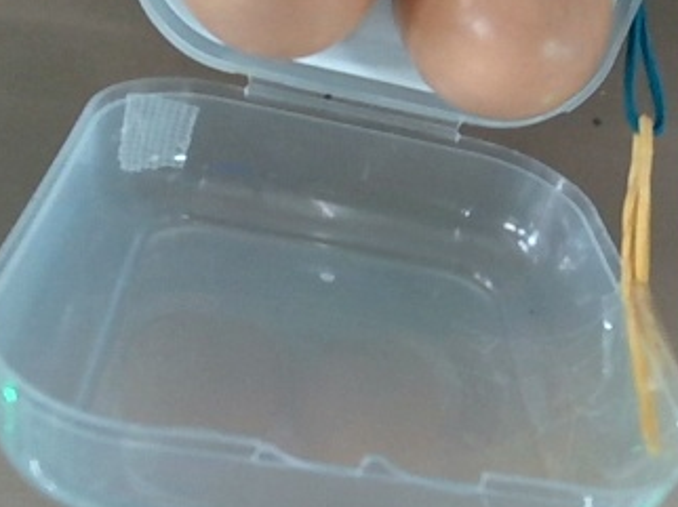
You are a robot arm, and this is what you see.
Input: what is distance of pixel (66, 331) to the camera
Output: Pixel (66, 331) sits about 16.9 cm away.
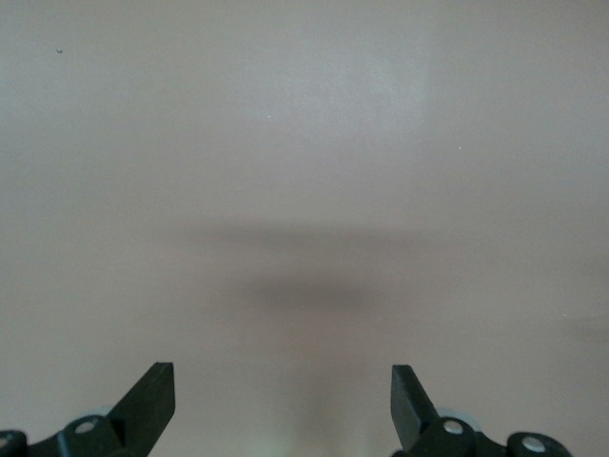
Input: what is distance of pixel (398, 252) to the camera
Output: Pixel (398, 252) sits about 56.3 cm away.
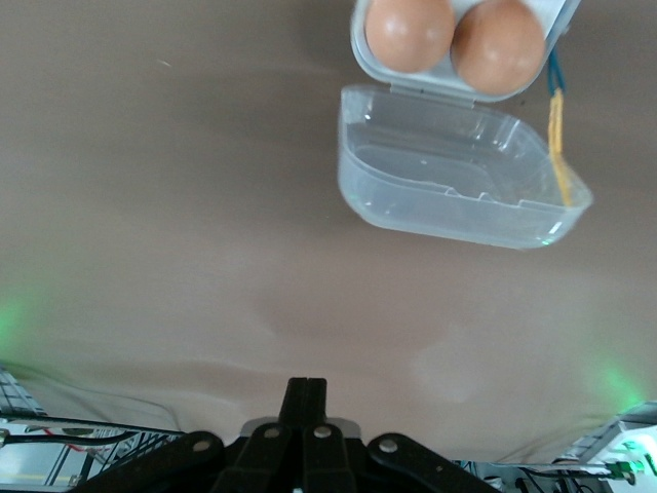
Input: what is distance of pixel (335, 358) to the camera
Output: Pixel (335, 358) sits about 49.1 cm away.
